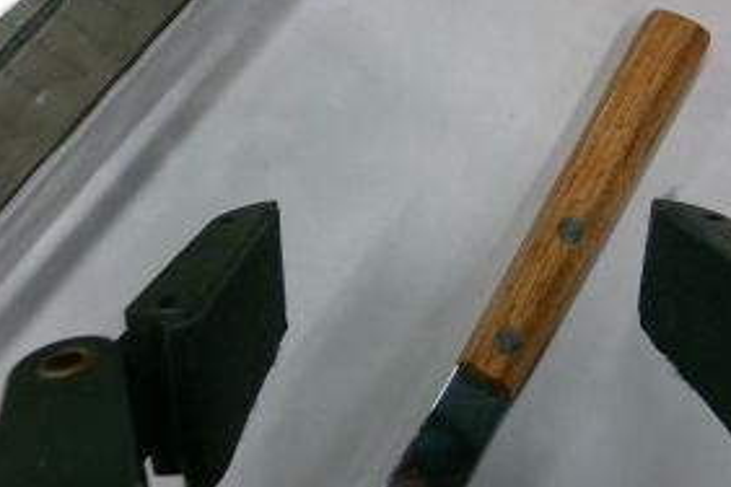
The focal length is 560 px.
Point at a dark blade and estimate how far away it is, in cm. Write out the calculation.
Location: (436, 464)
Opposite edges: (417, 436), (472, 470)
Size in pixels = √((472 - 417)² + (470 - 436)²) = 65 px
Actual size ≈ 1.3 cm
Distance from the camera = focal length · actual size / size in pixels = 560 · 1.3 / 65 = 11.2 cm
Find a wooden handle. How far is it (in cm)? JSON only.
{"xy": [517, 325], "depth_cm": 11.7}
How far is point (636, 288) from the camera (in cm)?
12.7
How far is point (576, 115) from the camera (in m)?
0.140
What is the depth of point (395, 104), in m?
0.143
